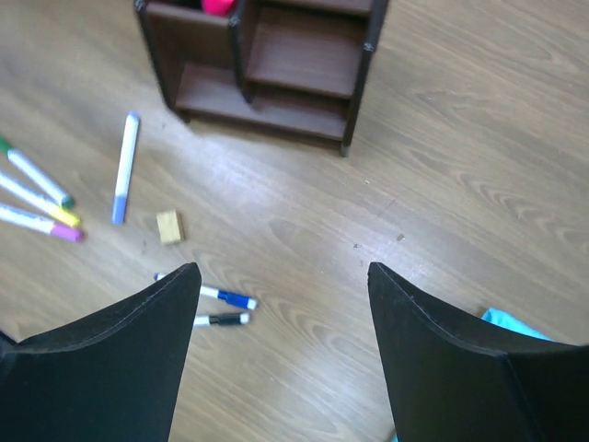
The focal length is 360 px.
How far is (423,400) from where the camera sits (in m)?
0.086

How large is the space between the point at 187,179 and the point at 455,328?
0.357m

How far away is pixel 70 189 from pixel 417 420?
0.429 m

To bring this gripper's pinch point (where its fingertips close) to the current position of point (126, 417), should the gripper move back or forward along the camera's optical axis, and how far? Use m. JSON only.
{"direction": "back", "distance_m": 0.063}

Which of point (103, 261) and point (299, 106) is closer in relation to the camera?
point (299, 106)

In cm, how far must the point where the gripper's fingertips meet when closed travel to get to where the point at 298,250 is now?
23.0

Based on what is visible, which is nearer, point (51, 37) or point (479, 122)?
point (479, 122)

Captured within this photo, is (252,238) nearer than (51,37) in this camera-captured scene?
Yes

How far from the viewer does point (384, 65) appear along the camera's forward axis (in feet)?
1.291

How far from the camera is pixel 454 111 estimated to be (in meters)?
0.384

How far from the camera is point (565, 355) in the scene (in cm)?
4.2

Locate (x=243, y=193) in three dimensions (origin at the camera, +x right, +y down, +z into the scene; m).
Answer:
(-0.057, -0.031, 0.388)

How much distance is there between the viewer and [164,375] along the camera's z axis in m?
0.110

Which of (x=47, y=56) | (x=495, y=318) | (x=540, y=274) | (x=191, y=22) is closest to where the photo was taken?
(x=191, y=22)

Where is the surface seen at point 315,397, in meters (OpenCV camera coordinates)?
(0.018, 0.176, 0.363)

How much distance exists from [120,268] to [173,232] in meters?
0.075

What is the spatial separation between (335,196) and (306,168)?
44 millimetres

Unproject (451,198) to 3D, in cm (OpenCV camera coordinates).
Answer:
(16.1, -2.5, 37.5)

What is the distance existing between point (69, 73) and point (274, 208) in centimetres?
29.0

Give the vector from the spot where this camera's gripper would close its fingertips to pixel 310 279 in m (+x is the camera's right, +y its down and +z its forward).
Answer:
(0.020, 0.039, 0.226)

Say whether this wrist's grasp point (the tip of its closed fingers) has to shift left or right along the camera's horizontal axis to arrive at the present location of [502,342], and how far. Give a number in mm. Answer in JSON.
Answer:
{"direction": "right", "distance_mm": 45}

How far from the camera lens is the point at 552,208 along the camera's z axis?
14.47 inches

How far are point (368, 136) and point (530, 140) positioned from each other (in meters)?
0.169

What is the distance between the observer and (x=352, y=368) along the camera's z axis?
363 mm

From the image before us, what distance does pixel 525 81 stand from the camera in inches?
15.06

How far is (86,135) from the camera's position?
1.330 ft

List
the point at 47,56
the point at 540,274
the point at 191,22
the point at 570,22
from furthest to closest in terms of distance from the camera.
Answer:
1. the point at 47,56
2. the point at 570,22
3. the point at 540,274
4. the point at 191,22
